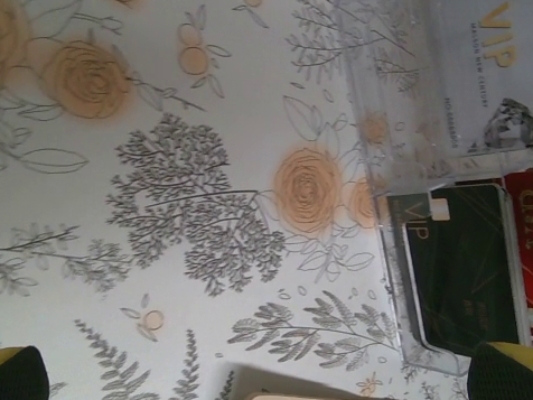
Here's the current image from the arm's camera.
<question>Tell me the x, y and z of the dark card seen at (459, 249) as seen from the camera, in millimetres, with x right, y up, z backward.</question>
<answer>105, -22, -216</answer>
